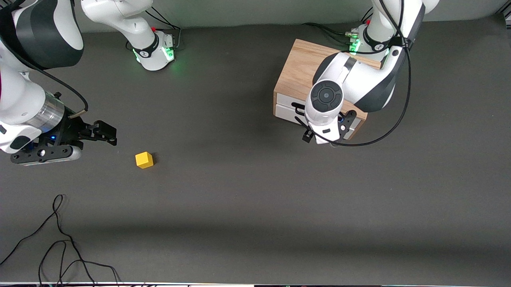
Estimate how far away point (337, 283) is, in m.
0.918
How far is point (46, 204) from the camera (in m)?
1.060
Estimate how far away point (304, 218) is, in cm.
100.0
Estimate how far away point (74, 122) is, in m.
0.552
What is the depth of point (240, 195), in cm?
104.0
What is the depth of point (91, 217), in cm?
103.0
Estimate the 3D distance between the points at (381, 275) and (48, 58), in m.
1.110
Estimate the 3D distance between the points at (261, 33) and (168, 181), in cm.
84.5
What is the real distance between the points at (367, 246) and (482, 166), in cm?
57.3
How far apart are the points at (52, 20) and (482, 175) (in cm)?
139.2
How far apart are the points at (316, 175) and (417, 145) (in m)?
0.440
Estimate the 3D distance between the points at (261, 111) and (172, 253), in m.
0.679
